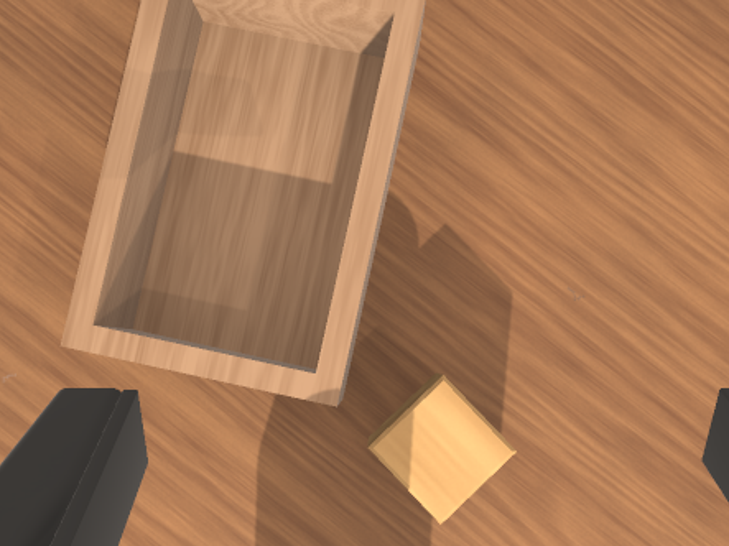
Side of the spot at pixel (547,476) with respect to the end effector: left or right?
Confirmed: right.

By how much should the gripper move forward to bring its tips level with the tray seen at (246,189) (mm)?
Roughly 138 mm ahead of the tips.

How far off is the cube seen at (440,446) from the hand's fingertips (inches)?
The cube seen at (440,446) is 4.1 in away.

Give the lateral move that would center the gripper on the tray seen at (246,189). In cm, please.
Should be 4.0 cm to the left.

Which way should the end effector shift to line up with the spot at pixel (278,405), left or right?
The spot at pixel (278,405)? left.

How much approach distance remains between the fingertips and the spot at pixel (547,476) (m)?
Something like 0.097 m.

